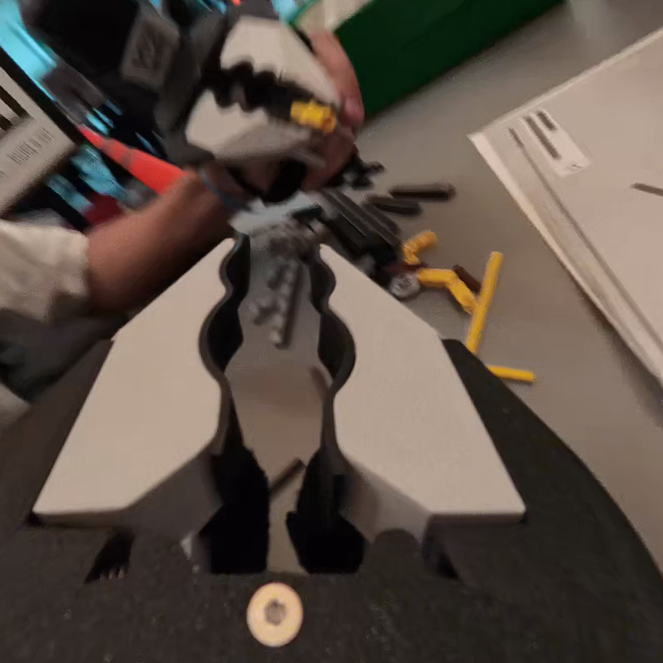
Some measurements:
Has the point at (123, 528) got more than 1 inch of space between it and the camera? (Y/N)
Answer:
Y
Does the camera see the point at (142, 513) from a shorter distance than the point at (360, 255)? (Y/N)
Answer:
Y
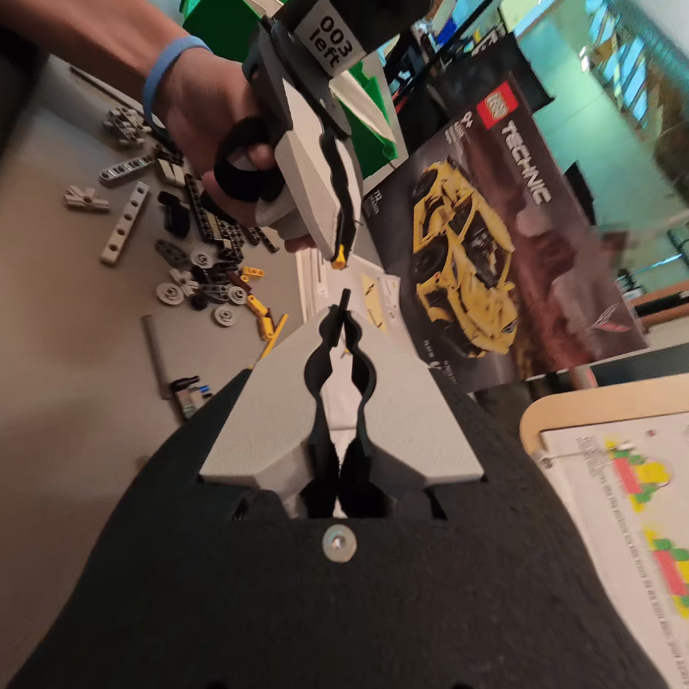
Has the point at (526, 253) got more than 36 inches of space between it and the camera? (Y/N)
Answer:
N
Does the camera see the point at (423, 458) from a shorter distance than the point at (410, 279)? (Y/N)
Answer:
Y
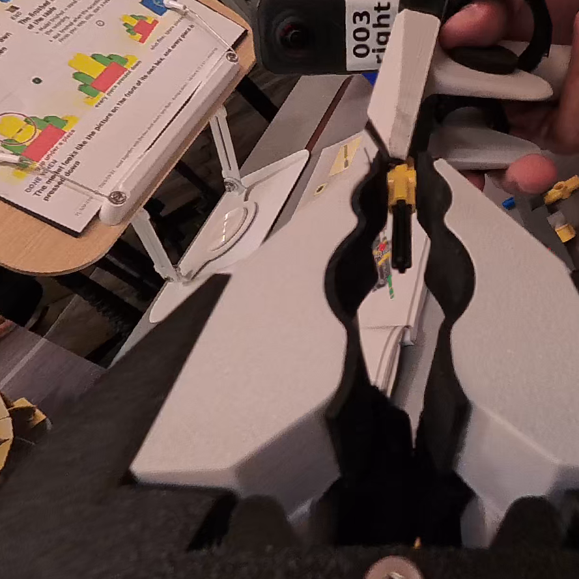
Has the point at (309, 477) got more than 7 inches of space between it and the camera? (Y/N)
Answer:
N
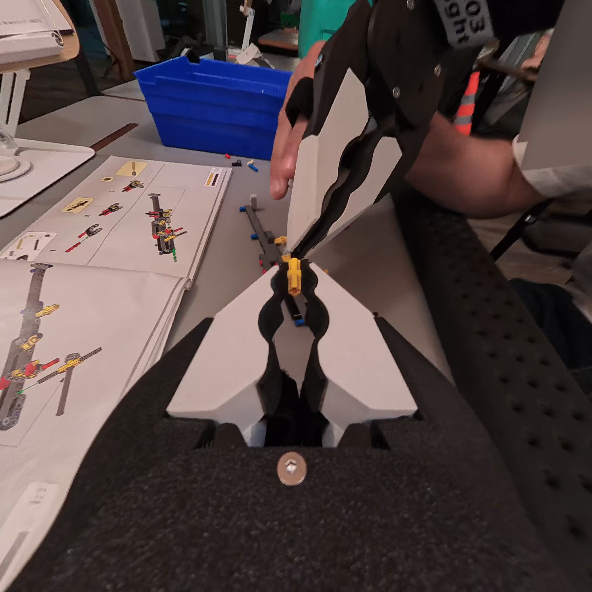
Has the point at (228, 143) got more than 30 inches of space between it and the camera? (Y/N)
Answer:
N
